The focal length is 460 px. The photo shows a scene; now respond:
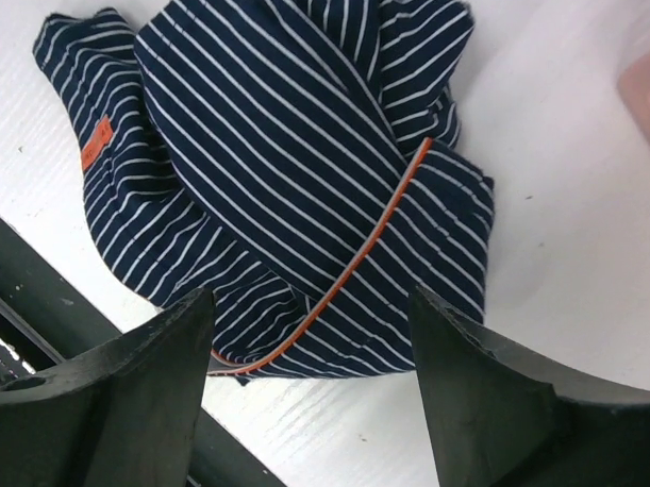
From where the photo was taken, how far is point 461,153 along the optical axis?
190 mm

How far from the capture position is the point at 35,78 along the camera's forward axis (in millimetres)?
204

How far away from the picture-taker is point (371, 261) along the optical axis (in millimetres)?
164

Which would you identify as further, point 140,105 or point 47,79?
point 47,79

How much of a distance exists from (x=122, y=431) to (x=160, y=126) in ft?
0.39

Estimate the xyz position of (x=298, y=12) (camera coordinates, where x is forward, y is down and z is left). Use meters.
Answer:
(0.152, -0.077, 0.009)

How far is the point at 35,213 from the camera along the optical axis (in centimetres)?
21.3

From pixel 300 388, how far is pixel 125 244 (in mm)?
100

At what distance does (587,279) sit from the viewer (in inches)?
7.56

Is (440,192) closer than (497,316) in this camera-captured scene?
Yes

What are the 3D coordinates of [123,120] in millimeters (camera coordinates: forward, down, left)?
(175, -47, 77)

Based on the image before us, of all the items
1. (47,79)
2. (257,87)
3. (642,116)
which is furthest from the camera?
(47,79)

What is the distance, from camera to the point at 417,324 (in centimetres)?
13.7

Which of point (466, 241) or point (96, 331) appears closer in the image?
point (466, 241)

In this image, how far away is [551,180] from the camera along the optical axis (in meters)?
0.19

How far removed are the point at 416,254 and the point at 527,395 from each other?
99 millimetres

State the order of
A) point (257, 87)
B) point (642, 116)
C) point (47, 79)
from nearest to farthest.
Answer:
1. point (257, 87)
2. point (642, 116)
3. point (47, 79)

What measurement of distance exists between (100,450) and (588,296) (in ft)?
0.62

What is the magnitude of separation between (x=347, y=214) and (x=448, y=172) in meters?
0.04

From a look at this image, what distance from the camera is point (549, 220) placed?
19.1 cm

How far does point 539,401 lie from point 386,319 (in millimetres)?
105

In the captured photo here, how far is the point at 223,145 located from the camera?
0.16 m

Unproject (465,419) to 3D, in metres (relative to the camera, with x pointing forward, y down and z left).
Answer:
(0.095, 0.036, -0.029)
